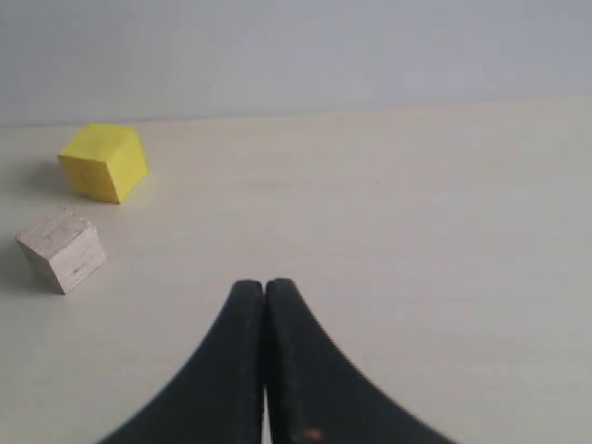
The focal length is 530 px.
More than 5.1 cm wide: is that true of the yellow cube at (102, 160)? Yes
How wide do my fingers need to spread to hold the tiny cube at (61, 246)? Roughly 6.7 cm
